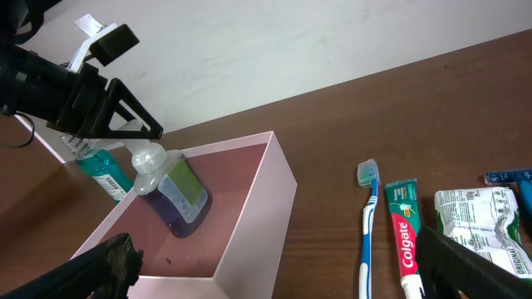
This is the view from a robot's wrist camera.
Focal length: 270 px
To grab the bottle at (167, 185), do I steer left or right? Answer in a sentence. With respect to the fingers, the bottle at (167, 185) is located on the left.
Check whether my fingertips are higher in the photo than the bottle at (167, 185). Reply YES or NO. NO.
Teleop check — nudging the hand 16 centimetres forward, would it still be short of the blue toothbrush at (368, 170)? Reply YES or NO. YES
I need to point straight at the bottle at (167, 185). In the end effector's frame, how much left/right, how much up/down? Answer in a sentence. To line the gripper up with the bottle at (167, 185) in its own frame, it should move 12.4 centimetres left and 11.4 centimetres down.
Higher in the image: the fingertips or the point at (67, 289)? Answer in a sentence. In the image, the fingertips appear higher than the point at (67, 289).
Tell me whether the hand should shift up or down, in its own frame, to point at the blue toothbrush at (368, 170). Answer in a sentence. For pointing at the blue toothbrush at (368, 170), the required vertical shift in the gripper's frame is down.
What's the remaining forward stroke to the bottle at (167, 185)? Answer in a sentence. Only counting the approach direction, the bottle at (167, 185) is forward of the fingertip plane by 22.0 centimetres.
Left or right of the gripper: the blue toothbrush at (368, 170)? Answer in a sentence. To line up with the blue toothbrush at (368, 170), the gripper must shift right.
